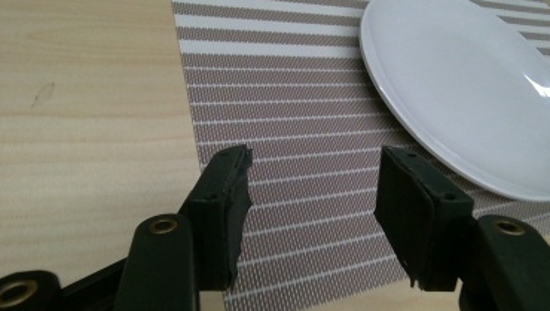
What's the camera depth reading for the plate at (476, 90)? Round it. 0.26 m
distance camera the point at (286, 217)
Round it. 0.17 m
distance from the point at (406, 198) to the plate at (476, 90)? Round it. 0.23 m
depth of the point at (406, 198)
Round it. 0.08 m
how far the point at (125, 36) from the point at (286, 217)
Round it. 0.14 m
